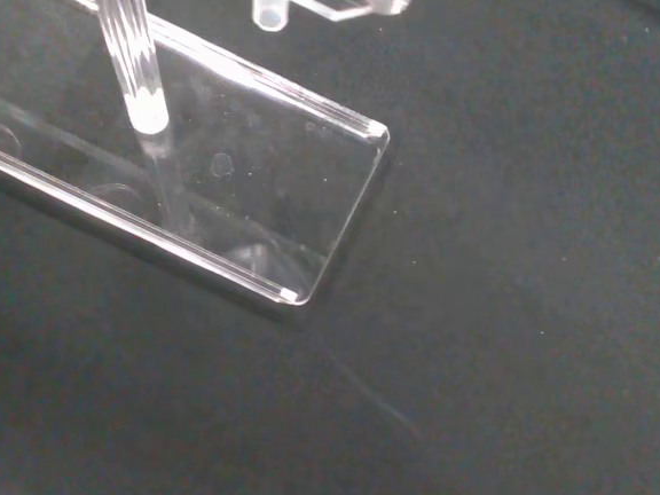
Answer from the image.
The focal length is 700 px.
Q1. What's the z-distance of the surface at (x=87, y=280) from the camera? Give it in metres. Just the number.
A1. 0.292

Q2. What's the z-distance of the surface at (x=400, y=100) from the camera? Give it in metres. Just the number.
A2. 0.339

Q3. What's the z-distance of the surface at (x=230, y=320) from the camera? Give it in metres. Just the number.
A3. 0.294

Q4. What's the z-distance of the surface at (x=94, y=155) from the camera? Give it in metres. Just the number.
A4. 0.309

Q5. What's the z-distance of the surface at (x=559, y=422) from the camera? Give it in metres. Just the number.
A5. 0.296

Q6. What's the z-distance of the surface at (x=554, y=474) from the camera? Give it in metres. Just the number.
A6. 0.288

